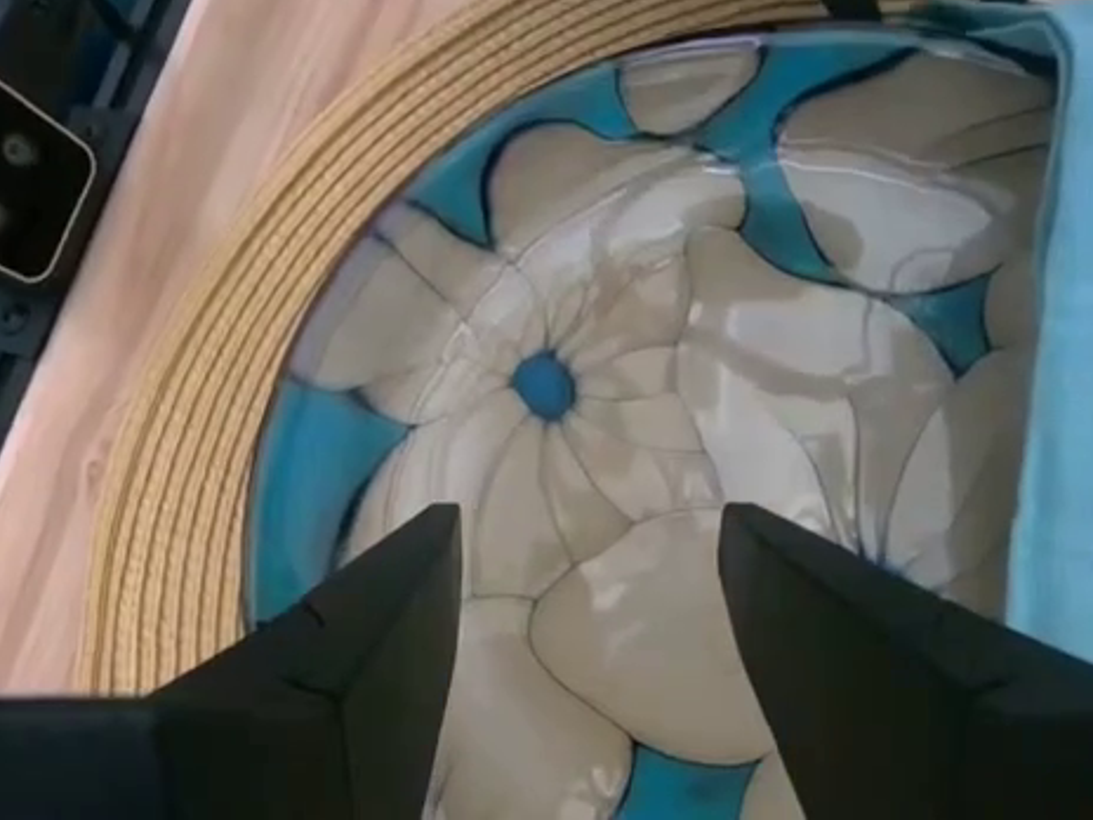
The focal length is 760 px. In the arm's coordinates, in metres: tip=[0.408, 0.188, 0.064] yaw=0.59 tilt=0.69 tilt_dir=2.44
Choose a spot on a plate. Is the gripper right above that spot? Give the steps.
Plate: at (561, 420)
Spot straight below the gripper: (623, 564)
Error right in the picture ≈ -0.012 m
Error up in the picture ≈ 0.031 m
Picture right, in the arm's axes = (cos(yaw), sin(yaw)) = (cos(0.59), sin(0.59)) = (0.831, 0.556)
Picture up, in the arm's axes = (-sin(yaw), cos(yaw)) = (-0.556, 0.831)
Move = error right × picture right + error up × picture up = -0.012 × (0.831, 0.556) + 0.031 × (-0.556, 0.831) = (-0.027, 0.019) m
Goal = tip + move = (0.408, 0.188) + (-0.027, 0.019) = (0.381, 0.207) m
Distance to move = √((-0.027)² + 0.019²) = 0.033 m
Lined up (within 0.02 m)? 0.033 ≥ 0.02, so no
